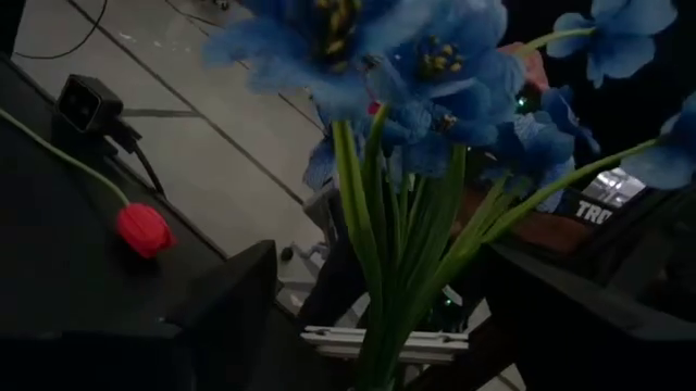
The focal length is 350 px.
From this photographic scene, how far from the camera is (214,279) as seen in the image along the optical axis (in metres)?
0.078

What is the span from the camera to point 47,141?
32.7cm

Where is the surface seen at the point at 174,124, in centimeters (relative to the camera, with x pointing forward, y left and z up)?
(217.2, 109.1, 46.2)

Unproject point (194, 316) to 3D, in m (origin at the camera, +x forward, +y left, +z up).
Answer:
(0.062, 0.028, -0.021)

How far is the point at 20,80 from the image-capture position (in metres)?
0.370

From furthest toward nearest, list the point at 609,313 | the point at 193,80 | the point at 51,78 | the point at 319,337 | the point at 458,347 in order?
the point at 193,80, the point at 51,78, the point at 319,337, the point at 458,347, the point at 609,313

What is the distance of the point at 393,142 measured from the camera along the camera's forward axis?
9.6 cm

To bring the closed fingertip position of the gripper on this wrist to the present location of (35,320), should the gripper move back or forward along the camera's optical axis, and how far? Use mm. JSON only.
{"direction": "forward", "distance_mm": 110}

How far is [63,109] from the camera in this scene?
0.357 m

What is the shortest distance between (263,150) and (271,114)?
2.707ft

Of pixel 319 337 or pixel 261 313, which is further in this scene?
pixel 319 337

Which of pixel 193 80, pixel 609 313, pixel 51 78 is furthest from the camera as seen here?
pixel 193 80

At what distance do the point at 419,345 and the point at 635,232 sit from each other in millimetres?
183

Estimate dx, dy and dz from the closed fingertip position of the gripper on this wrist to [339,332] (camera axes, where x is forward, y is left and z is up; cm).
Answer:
(23.1, 2.0, -11.1)

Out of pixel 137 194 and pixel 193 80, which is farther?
pixel 193 80

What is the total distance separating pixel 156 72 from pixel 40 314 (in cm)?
281.8

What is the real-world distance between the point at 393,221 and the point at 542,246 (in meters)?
0.200

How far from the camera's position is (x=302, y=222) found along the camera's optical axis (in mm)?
2213

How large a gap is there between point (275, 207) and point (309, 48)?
2103 millimetres

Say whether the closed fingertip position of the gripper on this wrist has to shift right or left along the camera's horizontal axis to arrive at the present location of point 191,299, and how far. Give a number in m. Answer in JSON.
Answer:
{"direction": "left", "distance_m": 0.041}

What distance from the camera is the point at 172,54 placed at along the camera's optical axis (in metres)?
3.005

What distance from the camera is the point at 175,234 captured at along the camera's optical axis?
1.132 feet

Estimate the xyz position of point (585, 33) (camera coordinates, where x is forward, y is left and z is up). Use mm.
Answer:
(128, -87, 61)

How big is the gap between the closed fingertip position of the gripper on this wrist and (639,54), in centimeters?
11.4

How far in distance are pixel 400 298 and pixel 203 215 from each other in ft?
5.700

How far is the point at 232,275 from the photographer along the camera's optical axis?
0.080m

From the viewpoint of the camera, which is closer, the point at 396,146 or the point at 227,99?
the point at 396,146
